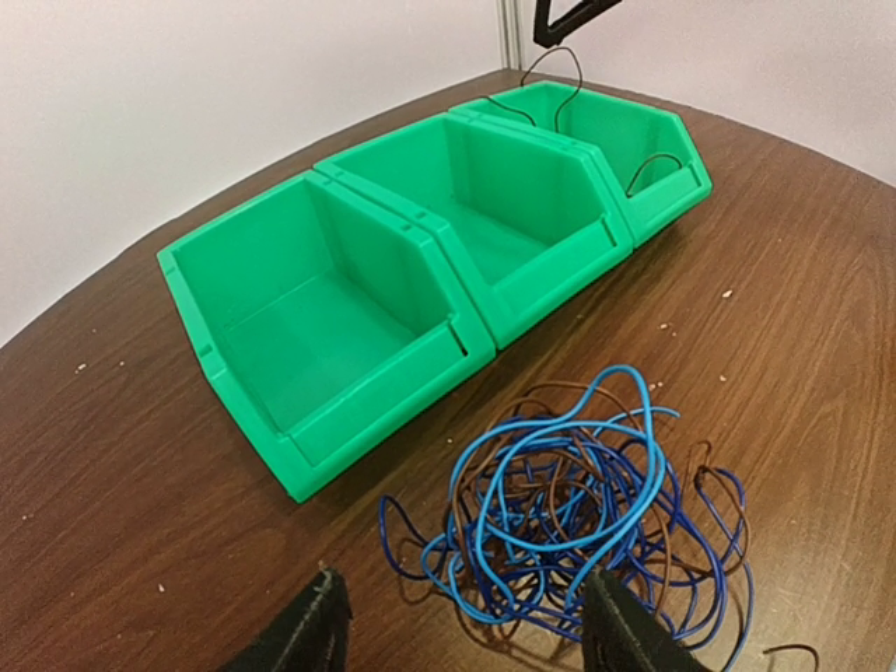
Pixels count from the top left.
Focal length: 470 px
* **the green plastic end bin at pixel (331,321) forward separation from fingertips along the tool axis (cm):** 22
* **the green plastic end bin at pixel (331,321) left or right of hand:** left
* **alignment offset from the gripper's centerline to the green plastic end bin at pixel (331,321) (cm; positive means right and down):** [-9, 2]
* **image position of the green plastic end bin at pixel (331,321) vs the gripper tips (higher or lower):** higher
